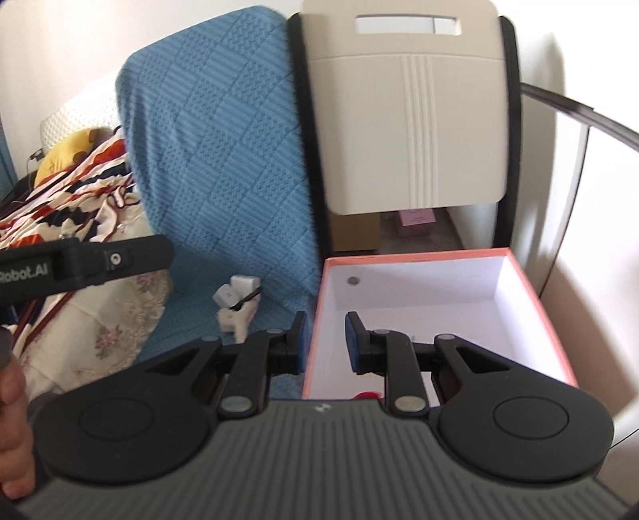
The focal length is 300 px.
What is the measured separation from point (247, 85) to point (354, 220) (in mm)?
829

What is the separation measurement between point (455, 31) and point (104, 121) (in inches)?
70.87

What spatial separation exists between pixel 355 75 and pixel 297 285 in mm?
364

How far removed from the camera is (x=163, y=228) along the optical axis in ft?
1.709

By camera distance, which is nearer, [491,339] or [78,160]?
[491,339]

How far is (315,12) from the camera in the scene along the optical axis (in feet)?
0.955

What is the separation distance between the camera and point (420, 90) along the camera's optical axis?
34.2 cm

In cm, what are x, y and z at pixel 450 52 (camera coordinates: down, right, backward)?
(-26.6, 16.9, -30.8)

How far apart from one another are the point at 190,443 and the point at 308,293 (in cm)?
50.3

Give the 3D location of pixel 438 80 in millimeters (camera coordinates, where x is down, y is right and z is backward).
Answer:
(-229, 154, -331)

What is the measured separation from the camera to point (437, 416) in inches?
2.06

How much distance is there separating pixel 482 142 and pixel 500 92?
0.273 feet

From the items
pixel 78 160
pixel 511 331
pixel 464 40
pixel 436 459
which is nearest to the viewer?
pixel 436 459

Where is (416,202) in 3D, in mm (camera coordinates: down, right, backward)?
(-72, 138, -426)

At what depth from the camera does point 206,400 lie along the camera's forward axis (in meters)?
0.067

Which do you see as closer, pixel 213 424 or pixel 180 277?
pixel 213 424

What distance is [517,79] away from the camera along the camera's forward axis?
12.08 inches

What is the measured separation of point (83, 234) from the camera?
1.768ft

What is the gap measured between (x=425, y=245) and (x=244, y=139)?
1043 millimetres

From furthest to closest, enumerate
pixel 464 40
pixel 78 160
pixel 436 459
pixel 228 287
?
pixel 78 160 → pixel 228 287 → pixel 464 40 → pixel 436 459

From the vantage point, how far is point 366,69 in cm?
33.2

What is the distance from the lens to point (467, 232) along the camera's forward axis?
42.74 inches
